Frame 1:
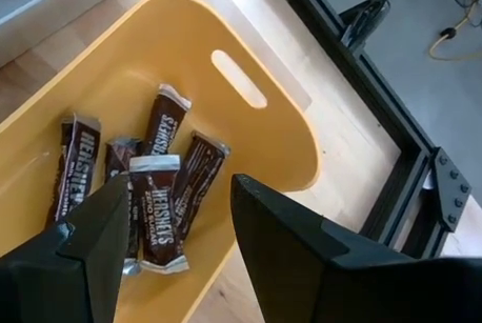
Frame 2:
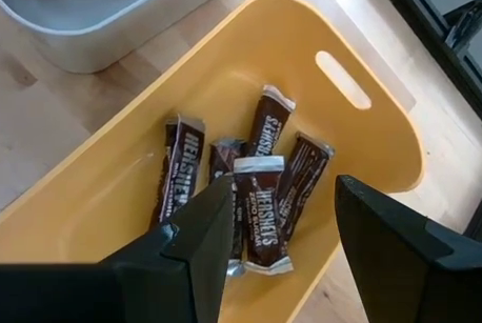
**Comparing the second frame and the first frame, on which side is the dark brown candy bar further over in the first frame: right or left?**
left

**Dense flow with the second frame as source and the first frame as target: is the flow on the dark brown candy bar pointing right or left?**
left

